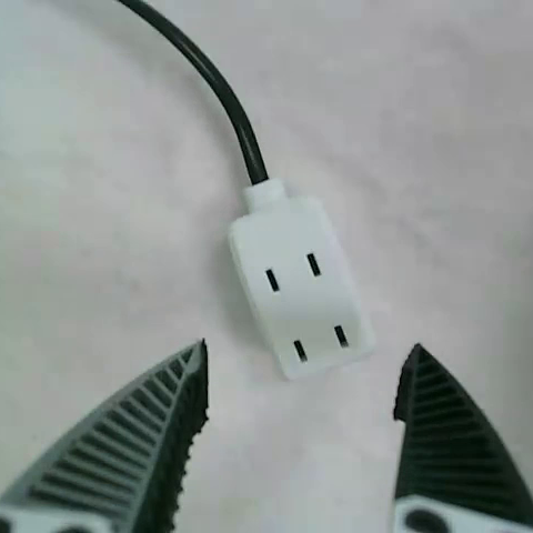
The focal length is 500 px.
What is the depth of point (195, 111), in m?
0.148
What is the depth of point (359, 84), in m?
0.143
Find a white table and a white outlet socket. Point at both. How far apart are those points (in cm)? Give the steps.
White table: at (14, 222), depth ≈ 16.0 cm
White outlet socket: at (301, 282), depth ≈ 13.7 cm
Gap across the image ≈ 9.0 cm
Depth gap = 16.0 - 13.7 = 2.3 cm
Total distance = sqrt(gap across the image^2 + depth gap^2) = sqrt(9.0^2 + 2.3^2) = 9.3 cm
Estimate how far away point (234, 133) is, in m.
0.148
